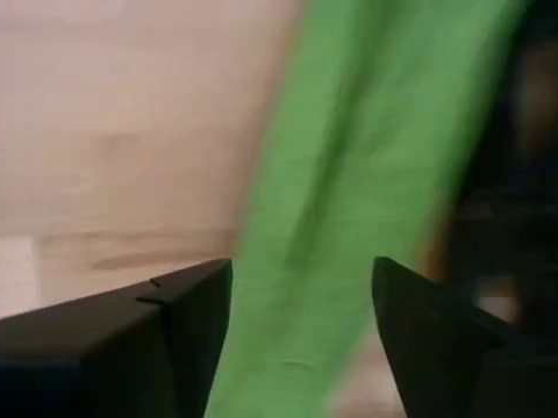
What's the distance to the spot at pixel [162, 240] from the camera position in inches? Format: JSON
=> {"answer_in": 7.6}
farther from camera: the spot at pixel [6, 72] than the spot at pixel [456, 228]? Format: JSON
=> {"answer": false}
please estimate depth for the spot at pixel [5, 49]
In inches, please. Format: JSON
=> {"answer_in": 6.2}
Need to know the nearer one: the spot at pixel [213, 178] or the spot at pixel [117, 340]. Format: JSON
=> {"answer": "spot at pixel [117, 340]"}
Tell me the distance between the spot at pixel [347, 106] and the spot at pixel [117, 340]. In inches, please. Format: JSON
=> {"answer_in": 5.9}
